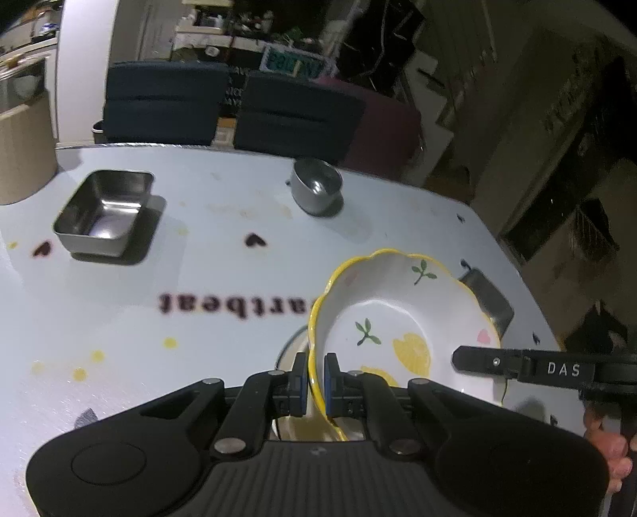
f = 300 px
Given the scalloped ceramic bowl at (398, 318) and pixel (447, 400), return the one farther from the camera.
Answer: the scalloped ceramic bowl at (398, 318)
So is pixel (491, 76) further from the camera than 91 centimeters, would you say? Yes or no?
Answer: yes
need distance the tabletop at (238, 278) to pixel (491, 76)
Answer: 267.1 centimeters
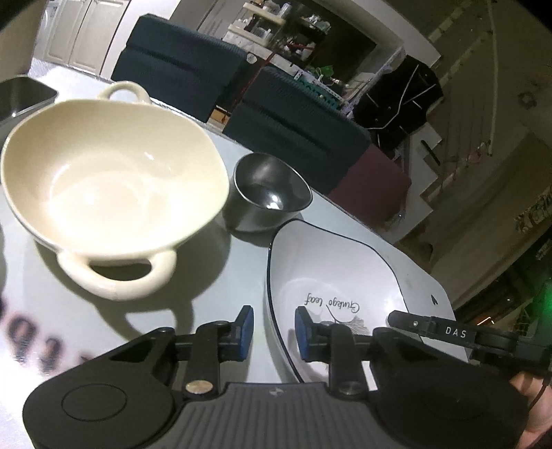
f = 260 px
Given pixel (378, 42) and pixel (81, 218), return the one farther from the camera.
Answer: pixel (378, 42)
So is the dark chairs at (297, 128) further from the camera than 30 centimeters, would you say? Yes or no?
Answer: yes
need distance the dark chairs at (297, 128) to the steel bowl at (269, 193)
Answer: 46.4 centimeters
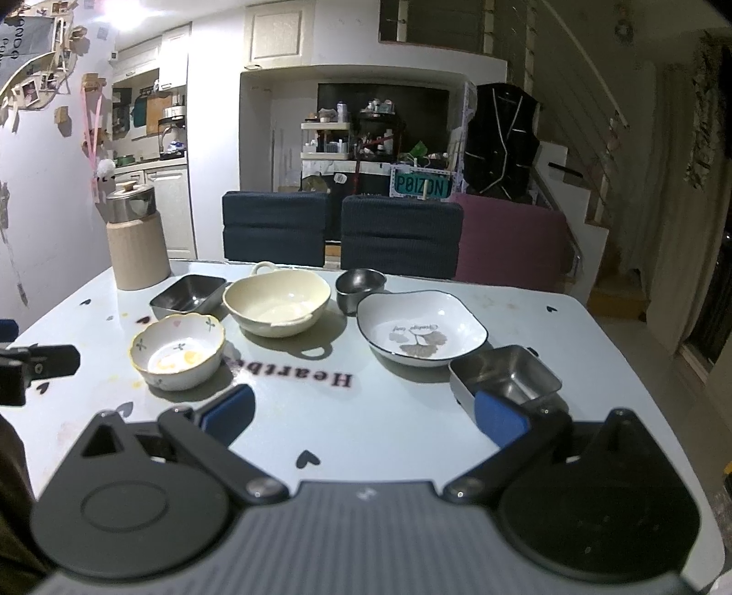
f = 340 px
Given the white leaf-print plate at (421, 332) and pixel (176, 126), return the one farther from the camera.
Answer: pixel (176, 126)
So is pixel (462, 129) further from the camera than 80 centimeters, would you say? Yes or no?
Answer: yes
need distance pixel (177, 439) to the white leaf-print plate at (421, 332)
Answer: 50.5 centimeters
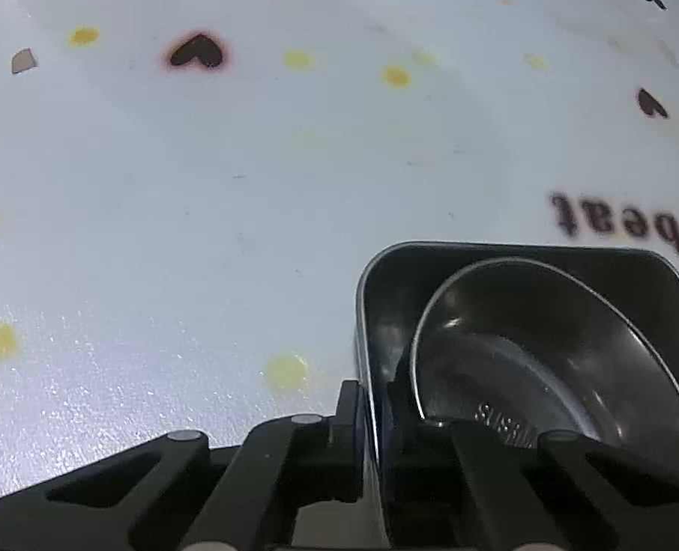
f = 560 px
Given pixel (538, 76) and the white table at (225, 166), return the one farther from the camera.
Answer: pixel (538, 76)
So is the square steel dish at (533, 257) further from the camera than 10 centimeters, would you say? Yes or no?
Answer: yes
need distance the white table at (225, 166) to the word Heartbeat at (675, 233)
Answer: 24.3 centimeters
